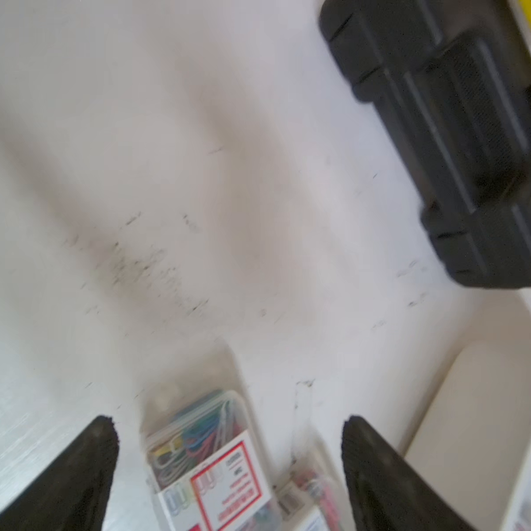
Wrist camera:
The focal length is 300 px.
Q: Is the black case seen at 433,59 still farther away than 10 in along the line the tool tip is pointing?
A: No.
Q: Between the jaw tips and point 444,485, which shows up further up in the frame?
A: The jaw tips.
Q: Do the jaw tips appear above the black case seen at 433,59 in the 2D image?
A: No.
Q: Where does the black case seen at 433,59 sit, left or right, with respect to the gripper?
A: right
